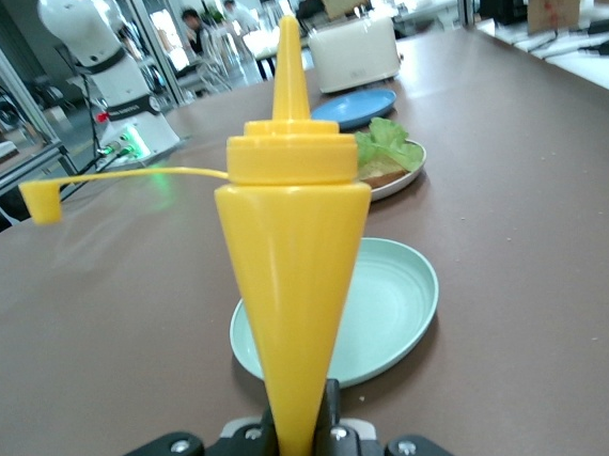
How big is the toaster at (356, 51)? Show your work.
True size ~ 22.0 cm
Edges: (313, 63), (395, 42)
Size in pixels = sqrt((395 - 313)**2 + (63 - 42)**2) = 85 px
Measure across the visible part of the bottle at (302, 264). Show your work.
True size ~ 3.3 cm
Edges: (229, 250), (350, 274)
Size in pixels = sqrt((350 - 229)**2 + (274 - 250)**2) = 123 px
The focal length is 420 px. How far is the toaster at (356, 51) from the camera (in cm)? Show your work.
Depth = focal length * true size / size in pixels = 420 * 22.0 / 85 = 108.7 cm
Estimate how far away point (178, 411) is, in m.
0.358
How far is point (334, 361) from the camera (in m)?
0.351
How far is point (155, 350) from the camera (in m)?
0.434
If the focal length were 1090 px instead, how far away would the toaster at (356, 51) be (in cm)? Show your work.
Depth = focal length * true size / size in pixels = 1090 * 22.0 / 85 = 282.1 cm
